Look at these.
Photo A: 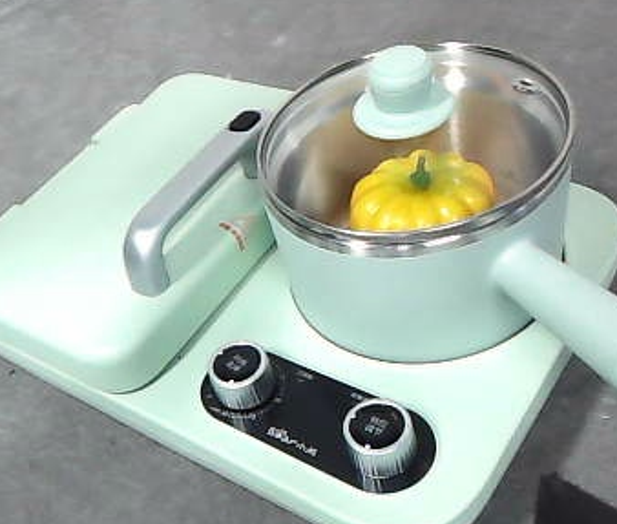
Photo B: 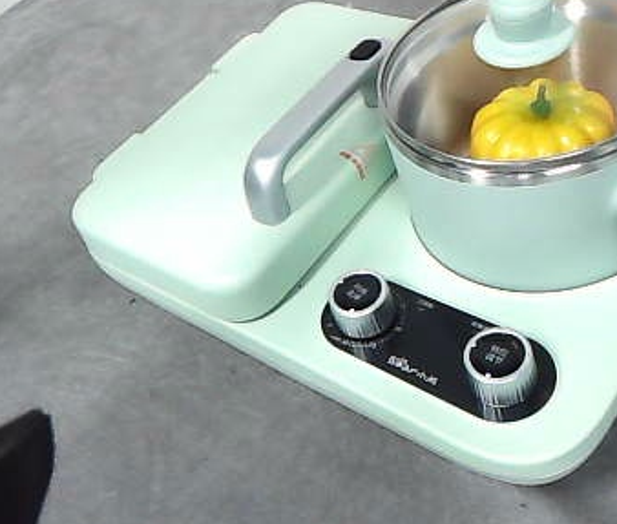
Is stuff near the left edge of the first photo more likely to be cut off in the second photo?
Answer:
no
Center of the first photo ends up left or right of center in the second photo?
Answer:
right
